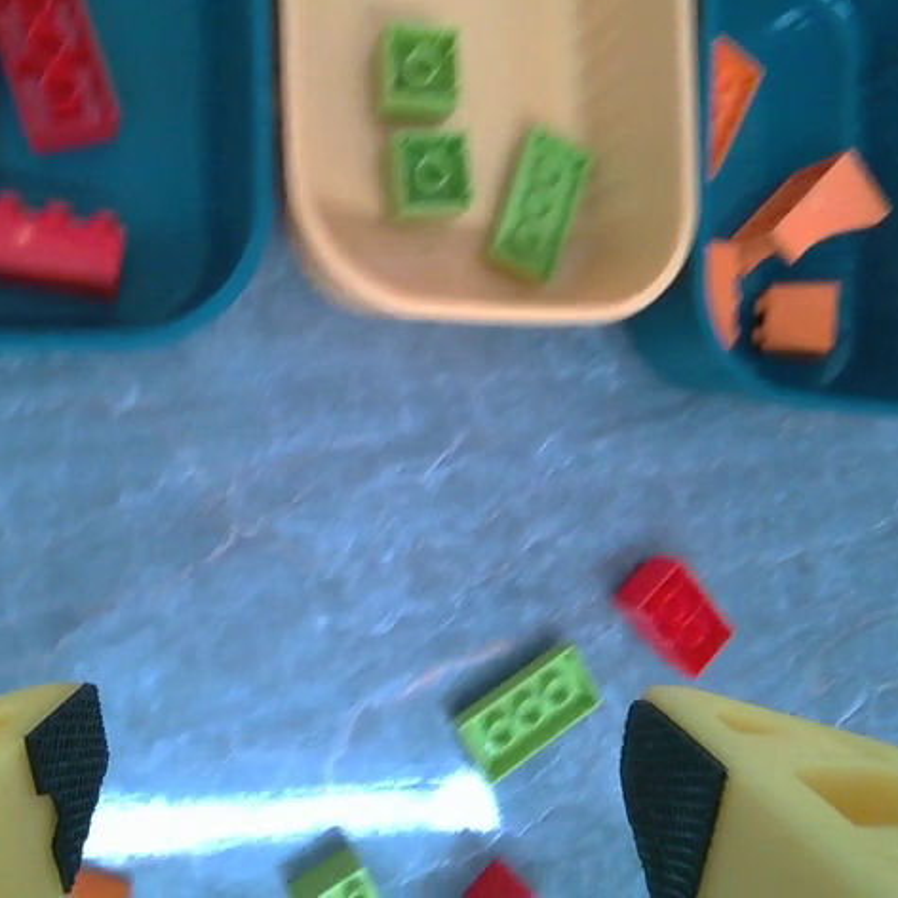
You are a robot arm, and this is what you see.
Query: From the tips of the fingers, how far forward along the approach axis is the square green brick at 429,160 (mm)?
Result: 256 millimetres
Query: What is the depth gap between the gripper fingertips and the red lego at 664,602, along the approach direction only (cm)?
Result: 20.7 centimetres
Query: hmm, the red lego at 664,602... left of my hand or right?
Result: Right
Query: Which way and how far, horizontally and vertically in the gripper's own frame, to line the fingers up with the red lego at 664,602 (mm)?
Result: Right by 137 millimetres and down by 141 millimetres
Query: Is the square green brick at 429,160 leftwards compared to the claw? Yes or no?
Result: No
